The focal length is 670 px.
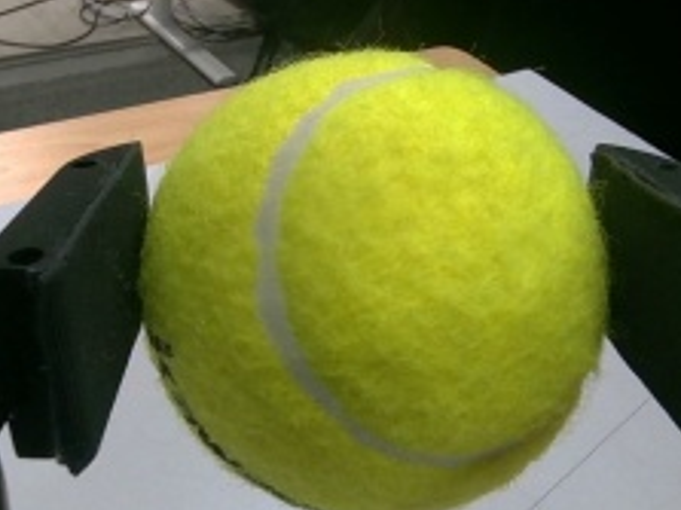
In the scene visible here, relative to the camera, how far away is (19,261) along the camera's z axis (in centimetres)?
7.7

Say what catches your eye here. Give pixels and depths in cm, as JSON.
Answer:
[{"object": "fuzzy yellow-green tennis ball", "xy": [371, 282], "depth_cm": 7.9}]

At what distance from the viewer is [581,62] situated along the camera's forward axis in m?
1.37

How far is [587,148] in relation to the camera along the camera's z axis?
59.0 centimetres

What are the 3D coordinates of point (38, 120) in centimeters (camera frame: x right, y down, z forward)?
(-76.1, -33.9, 164.2)

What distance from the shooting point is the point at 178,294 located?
0.300 ft

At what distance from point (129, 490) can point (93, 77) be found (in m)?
1.81

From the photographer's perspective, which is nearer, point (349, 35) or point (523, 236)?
point (523, 236)

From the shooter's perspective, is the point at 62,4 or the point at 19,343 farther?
the point at 62,4

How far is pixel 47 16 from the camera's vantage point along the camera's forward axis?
206.7cm

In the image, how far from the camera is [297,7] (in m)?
2.00

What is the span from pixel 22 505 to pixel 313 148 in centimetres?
24.0

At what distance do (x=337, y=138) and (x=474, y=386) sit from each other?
35mm

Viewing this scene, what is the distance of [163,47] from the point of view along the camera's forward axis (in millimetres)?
2088

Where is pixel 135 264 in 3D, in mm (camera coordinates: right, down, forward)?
(-32, 1, 103)

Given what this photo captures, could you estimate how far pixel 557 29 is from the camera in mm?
1401

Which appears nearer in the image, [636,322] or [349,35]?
[636,322]

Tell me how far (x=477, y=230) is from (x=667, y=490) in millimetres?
315
